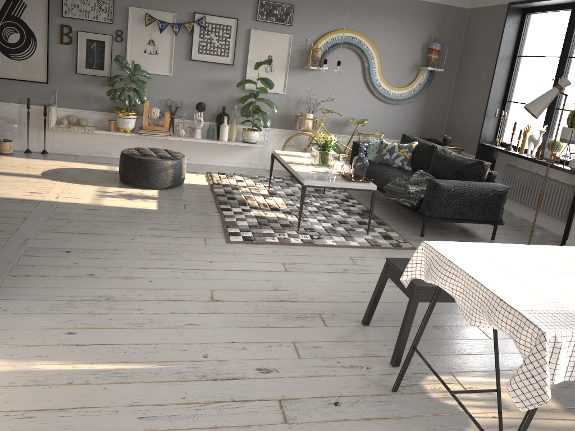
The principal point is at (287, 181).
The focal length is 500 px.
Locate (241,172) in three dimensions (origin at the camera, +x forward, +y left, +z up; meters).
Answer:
(6.75, 0.62, 0.12)

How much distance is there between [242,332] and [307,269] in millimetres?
1100

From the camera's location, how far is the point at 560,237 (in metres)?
5.60

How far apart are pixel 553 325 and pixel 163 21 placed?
5.87 meters

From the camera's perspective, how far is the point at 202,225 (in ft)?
14.7

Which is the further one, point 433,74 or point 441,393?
point 433,74

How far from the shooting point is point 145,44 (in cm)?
639

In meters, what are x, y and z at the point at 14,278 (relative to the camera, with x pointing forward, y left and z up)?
(3.09, 1.70, -0.60)

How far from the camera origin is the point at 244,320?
2.95 metres

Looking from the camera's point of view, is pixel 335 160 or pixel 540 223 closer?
pixel 335 160

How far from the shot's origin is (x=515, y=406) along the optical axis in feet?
8.12

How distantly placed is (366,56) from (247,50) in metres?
1.71

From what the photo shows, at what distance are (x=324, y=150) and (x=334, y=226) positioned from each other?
2.67 feet

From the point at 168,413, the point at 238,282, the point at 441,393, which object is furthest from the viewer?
the point at 238,282

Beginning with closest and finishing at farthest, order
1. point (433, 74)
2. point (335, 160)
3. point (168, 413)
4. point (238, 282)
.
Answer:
point (168, 413)
point (238, 282)
point (335, 160)
point (433, 74)

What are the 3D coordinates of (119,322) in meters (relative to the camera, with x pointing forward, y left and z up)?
(2.75, 0.93, -0.78)

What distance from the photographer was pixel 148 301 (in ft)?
9.91

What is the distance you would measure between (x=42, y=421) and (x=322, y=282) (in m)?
2.06

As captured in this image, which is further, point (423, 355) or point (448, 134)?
point (448, 134)

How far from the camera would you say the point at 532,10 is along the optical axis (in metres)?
6.28

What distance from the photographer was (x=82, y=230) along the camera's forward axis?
400 cm

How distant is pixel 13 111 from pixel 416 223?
5.12m

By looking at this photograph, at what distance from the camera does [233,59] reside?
668 cm
